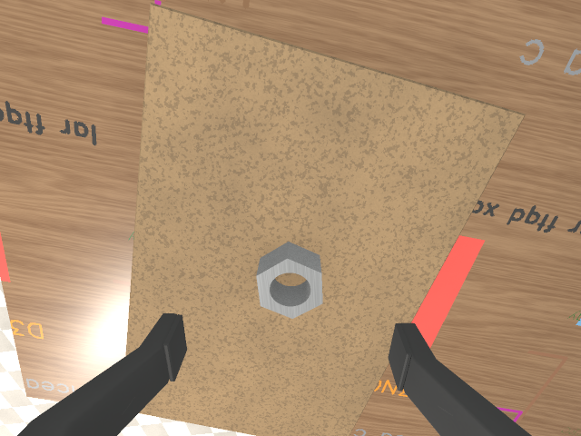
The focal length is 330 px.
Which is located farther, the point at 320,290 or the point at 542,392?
the point at 542,392

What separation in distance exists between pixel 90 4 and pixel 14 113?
0.253 ft

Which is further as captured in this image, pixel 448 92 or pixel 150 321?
pixel 150 321

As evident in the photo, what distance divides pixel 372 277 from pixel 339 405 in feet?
0.35

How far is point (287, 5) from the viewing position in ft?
0.53

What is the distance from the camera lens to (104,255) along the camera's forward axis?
0.739 feet

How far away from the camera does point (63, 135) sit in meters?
0.19

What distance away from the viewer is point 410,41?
166 millimetres

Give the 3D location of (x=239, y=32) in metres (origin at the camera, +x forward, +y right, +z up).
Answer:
(0.132, -0.021, 0.075)

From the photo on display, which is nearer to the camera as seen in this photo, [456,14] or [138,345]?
[456,14]

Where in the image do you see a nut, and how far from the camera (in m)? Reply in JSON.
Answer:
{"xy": [285, 294], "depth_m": 0.176}

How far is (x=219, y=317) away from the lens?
0.638 ft

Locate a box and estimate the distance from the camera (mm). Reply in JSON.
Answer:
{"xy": [308, 183], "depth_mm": 158}

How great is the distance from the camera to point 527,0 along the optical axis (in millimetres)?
158

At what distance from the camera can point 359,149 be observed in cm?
15.0

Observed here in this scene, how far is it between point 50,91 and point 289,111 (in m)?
0.14

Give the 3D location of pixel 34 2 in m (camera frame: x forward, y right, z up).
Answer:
(0.163, -0.127, 0.107)

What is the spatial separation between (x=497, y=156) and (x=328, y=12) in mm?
107

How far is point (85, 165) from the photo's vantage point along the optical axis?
0.20 metres
